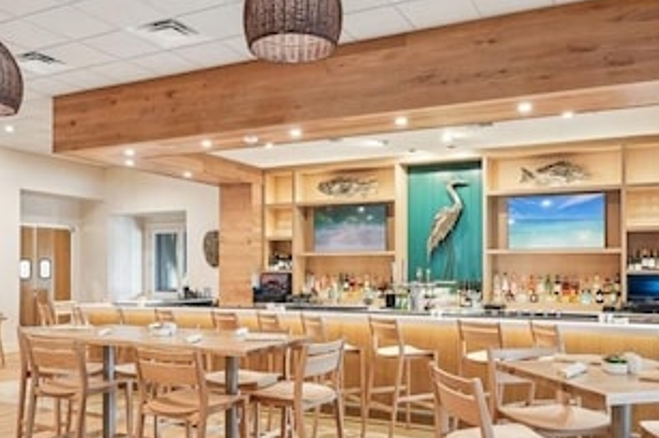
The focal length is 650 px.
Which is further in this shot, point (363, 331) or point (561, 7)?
point (363, 331)

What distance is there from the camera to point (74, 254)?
40.9 feet

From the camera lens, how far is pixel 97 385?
3946 millimetres

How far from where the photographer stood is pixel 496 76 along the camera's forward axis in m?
4.85

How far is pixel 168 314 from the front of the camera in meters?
7.33

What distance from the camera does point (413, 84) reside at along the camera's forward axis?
520 centimetres

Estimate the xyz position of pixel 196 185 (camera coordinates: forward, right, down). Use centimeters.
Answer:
(1180, -237, -57)

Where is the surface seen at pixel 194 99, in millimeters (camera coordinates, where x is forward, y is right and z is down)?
(6326, -1280, -1118)

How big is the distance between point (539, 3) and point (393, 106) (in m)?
1.28

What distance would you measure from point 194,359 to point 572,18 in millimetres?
3480

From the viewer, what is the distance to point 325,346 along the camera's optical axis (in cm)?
348

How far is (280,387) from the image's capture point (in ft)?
11.9

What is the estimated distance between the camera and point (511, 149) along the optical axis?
820 cm

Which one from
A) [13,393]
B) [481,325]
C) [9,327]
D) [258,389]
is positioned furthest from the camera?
[9,327]

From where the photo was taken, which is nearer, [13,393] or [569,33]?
[569,33]

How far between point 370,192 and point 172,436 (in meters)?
4.84

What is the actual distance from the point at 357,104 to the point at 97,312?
4560 millimetres

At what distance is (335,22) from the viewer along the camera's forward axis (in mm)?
2807

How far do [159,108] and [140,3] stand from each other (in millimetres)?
1789

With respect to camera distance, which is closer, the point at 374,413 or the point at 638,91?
the point at 638,91

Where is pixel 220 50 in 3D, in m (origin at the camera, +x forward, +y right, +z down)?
(5.78, -0.94, -1.44)

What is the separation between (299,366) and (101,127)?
15.1 feet

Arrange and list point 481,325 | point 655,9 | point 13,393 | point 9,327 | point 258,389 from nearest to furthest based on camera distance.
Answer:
point 258,389
point 655,9
point 481,325
point 13,393
point 9,327
